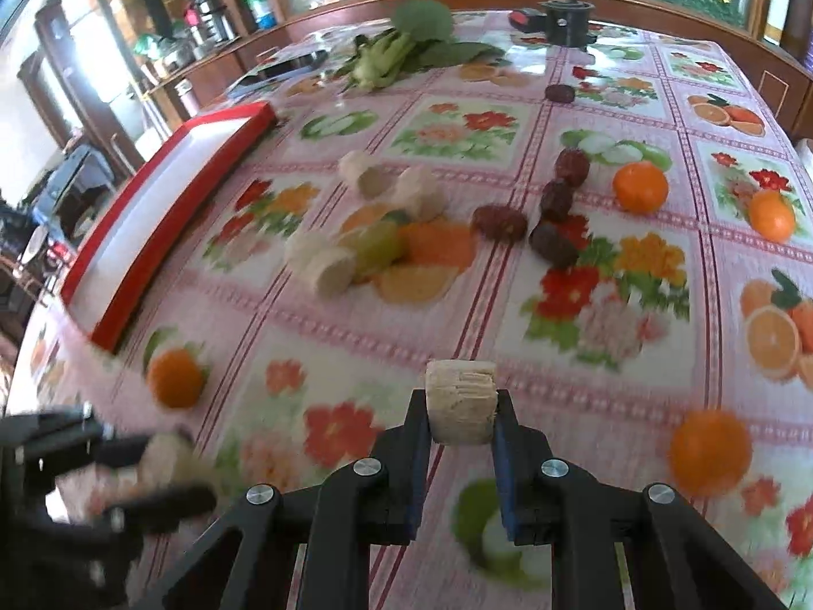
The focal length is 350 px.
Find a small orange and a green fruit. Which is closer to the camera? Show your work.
Small orange: at (712, 446), depth ≈ 9.6 cm
Green fruit: at (377, 243), depth ≈ 17.9 cm
Depths: 9.6 < 17.9
Closer: small orange
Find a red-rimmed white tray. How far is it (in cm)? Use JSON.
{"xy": [167, 195], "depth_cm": 28.5}
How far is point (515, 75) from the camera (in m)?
0.294
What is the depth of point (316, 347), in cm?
17.0
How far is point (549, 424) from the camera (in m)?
0.138
